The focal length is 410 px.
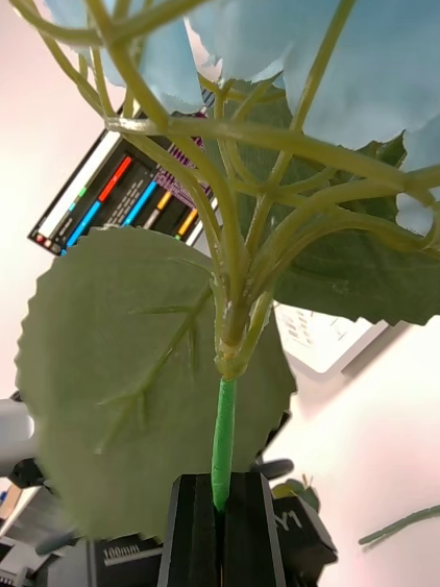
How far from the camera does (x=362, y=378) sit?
2.057 feet

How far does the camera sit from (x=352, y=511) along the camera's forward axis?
519 mm

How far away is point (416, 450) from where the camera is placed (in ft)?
1.602

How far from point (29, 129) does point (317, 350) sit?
1977 millimetres

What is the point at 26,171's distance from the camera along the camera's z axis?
205.2 centimetres

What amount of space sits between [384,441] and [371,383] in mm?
94

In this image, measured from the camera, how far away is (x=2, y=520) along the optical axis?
3.041 metres

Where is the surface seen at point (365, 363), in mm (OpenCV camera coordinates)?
(225, 108, 640)

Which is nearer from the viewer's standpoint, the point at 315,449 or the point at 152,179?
the point at 315,449

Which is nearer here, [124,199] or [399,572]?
[399,572]

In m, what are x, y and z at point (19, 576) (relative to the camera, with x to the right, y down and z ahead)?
(-1.884, 2.654, 3.848)

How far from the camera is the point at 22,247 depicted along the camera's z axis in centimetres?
208.2

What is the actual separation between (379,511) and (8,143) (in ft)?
7.323

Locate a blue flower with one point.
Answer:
(279, 40)

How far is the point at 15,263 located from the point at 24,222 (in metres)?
0.216

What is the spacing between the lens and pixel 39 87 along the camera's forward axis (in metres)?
2.014

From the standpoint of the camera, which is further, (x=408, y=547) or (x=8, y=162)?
(x=8, y=162)

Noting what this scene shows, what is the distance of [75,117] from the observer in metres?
2.062
